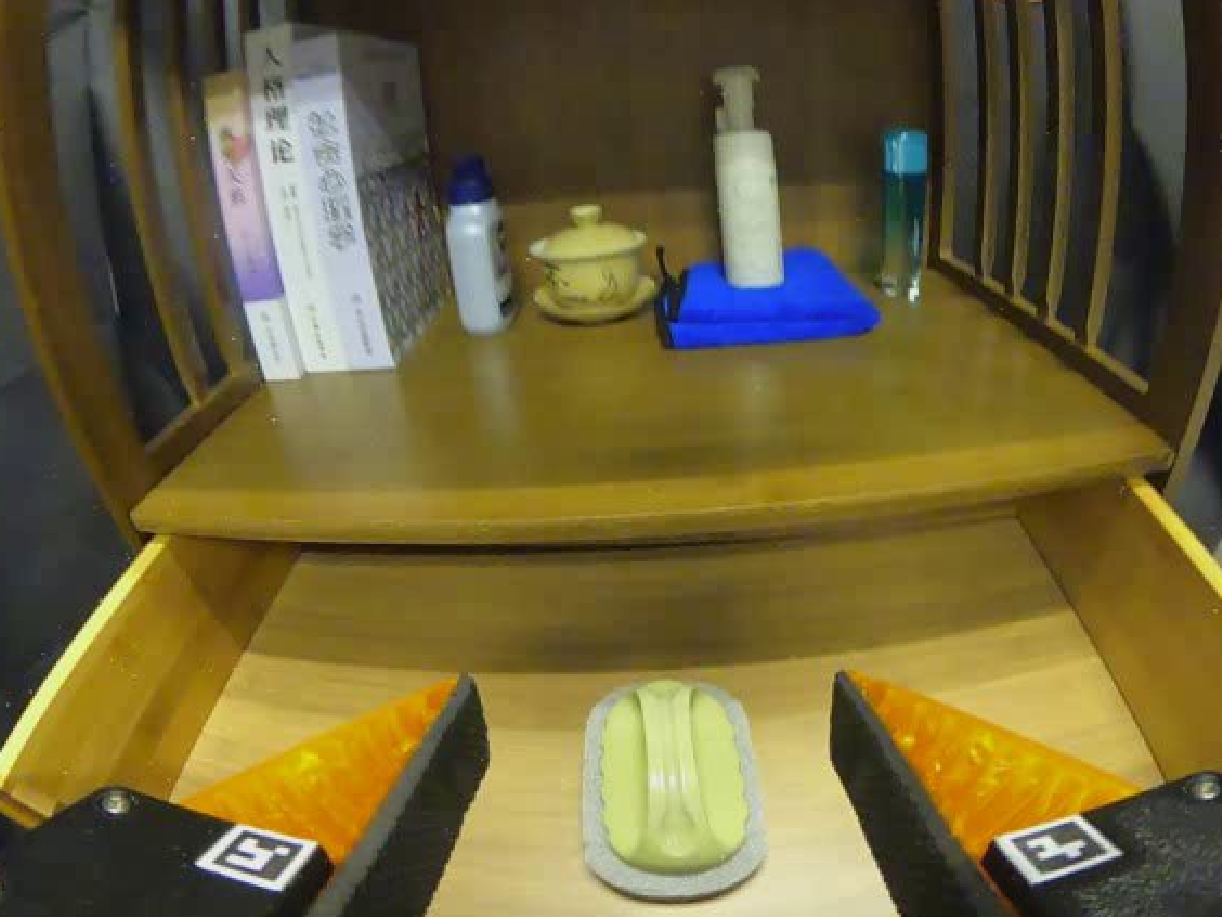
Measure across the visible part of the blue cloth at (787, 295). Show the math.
Actual size ≈ 12.6 cm
Endpoints: (678, 306), (857, 288)
Apparent size = √((857 − 678)² + (306 − 288)²) = 180 px
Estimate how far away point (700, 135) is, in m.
0.56
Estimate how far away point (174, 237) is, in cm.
35.3
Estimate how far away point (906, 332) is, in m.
0.45
